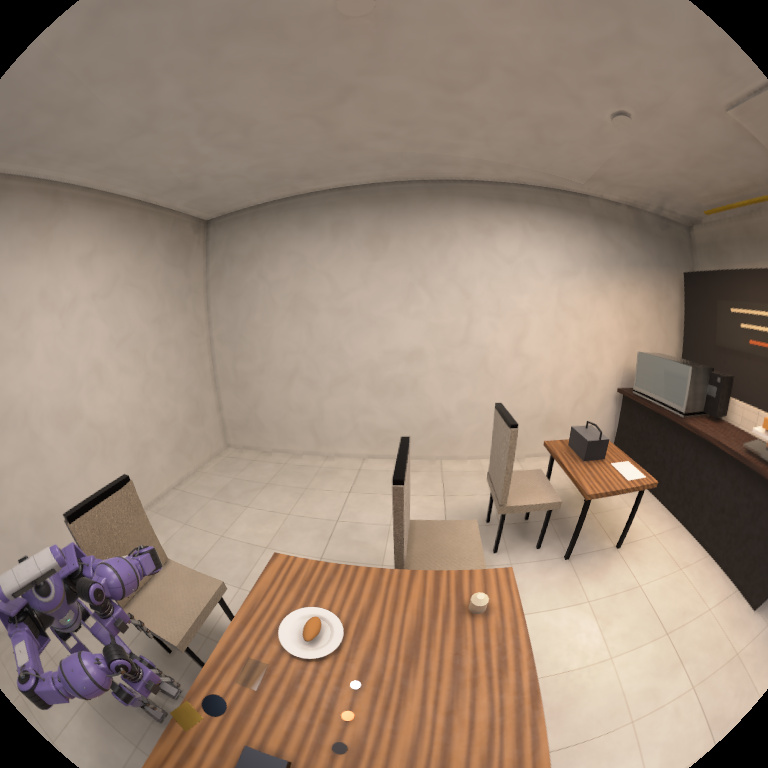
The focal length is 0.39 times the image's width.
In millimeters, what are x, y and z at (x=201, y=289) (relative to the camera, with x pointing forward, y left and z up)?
(3434, 2543, 1317)

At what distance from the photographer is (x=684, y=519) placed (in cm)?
156.7

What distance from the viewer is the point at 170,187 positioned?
6.770 ft

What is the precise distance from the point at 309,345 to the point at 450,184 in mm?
2594

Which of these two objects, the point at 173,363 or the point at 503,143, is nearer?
the point at 503,143

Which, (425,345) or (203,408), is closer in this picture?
(425,345)

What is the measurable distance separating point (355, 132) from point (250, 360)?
118.27 inches

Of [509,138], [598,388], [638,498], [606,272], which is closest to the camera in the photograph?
[638,498]

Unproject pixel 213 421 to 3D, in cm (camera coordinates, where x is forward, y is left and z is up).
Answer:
(379.4, 248.3, -54.6)

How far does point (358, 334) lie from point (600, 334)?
304.1 centimetres

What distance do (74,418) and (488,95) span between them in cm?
423.5

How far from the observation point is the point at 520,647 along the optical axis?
64.6 cm

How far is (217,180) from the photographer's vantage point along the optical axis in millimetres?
2259

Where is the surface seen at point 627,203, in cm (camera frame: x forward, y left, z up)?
(243.5, -322.1, 238.8)

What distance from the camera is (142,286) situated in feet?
7.851

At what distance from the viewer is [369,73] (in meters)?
1.115

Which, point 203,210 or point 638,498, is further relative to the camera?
point 203,210

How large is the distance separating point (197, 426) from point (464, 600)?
3819 millimetres

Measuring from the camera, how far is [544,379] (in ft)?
10.582

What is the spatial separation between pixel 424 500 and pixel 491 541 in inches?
33.74

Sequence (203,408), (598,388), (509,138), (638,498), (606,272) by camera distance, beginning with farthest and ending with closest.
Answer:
(203,408) > (598,388) > (606,272) > (509,138) > (638,498)

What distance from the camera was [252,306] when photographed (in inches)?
138.00

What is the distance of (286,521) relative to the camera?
98.26 inches
